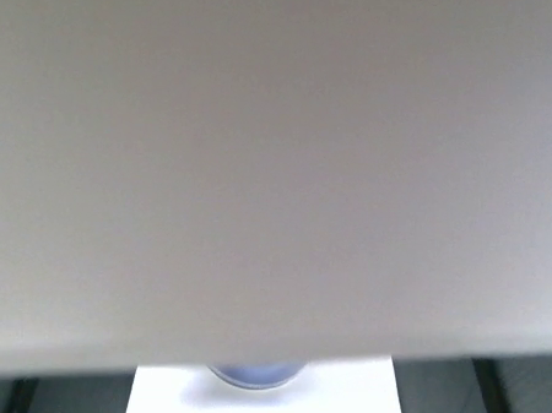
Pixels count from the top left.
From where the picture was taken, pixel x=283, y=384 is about 0.202 meters away.
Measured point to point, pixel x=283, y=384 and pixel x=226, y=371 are 0.025 meters apart.
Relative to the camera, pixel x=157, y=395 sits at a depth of 0.193 meters.
